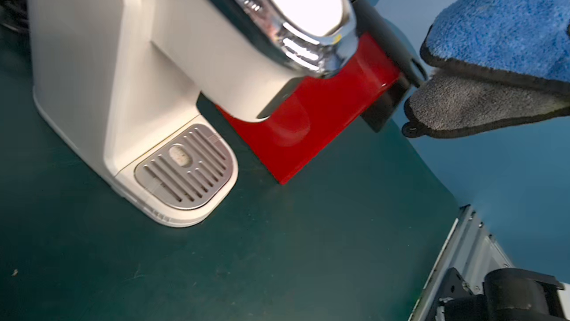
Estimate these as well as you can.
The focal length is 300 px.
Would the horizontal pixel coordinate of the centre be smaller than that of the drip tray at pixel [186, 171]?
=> no
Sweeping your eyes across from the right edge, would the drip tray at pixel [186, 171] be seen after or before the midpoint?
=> after
